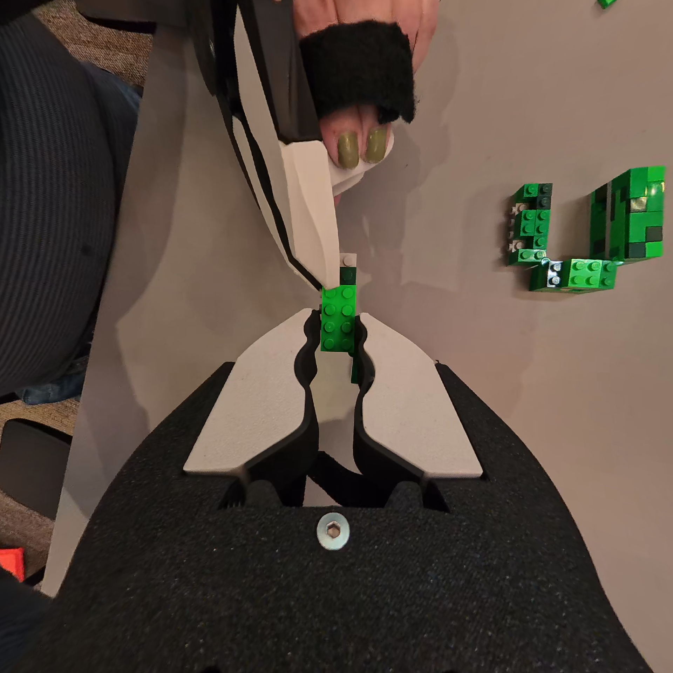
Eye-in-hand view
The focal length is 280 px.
Of pixel (382,239) and pixel (11,544), is the latter farther from the camera?
=> Yes
hey which is further back, pixel (131,559) or pixel (274,22)
=> Pixel (274,22)
From the viewpoint of this shot, is pixel (594,334) under 7.9 centimetres away?
=> No
